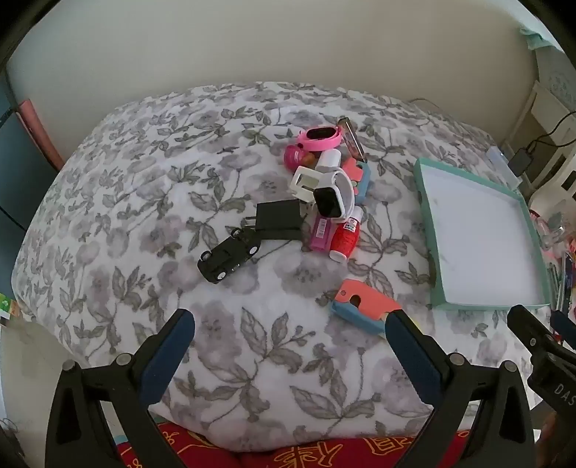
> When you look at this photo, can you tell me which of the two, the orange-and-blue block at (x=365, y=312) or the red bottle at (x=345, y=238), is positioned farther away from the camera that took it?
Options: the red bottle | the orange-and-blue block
the red bottle
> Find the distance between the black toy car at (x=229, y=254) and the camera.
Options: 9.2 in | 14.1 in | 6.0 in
9.2 in
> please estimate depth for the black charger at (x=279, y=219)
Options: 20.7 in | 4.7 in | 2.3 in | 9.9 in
9.9 in
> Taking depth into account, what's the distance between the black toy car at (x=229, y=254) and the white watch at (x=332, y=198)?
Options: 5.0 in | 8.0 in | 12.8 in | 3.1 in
5.0 in
